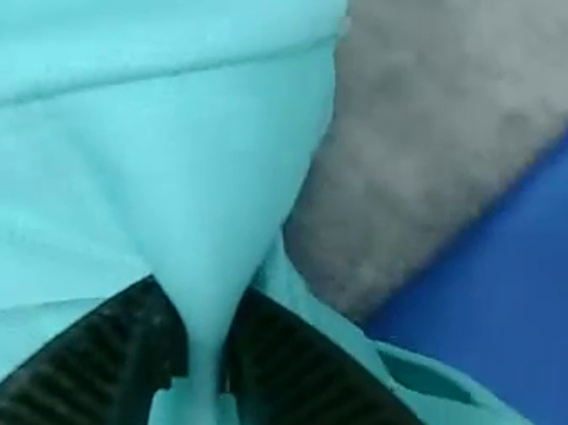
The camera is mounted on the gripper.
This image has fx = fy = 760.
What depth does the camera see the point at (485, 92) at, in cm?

About 16.5 centimeters.

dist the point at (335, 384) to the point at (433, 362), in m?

About 0.076 meters.

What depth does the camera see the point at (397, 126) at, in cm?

About 16.8 centimeters.

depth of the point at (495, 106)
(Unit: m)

About 0.167 meters.

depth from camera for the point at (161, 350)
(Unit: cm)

About 11.9 centimeters.

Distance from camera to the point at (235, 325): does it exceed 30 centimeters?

Nope.

